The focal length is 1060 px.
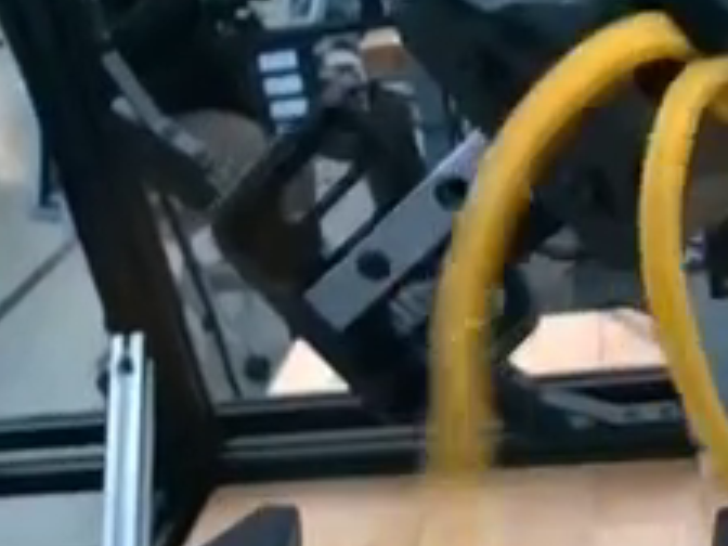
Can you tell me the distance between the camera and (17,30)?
548mm

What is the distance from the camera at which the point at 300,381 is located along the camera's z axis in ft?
2.441

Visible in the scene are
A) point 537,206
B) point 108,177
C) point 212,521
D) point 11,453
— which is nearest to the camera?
point 537,206

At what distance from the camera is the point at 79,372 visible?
9.583 ft

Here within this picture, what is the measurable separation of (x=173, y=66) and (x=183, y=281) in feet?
4.751

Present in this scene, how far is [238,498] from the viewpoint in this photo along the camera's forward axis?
25.11 inches

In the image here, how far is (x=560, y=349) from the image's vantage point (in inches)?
28.29

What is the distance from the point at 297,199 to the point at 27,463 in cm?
55.6

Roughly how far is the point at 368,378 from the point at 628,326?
1.846ft

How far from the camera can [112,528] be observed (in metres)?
0.580

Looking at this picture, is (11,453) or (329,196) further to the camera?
(11,453)

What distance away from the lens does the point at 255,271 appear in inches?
7.81

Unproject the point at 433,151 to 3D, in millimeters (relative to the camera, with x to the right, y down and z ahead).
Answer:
(13, -21, 191)

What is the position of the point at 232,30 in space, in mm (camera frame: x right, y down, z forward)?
(-236, -436, 1992)

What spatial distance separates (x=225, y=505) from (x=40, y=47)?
277mm

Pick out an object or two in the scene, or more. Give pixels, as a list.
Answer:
- yellow rubber band (667, 199)

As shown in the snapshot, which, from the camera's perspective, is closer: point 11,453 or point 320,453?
point 320,453

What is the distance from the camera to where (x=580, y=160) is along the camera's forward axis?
0.518 ft
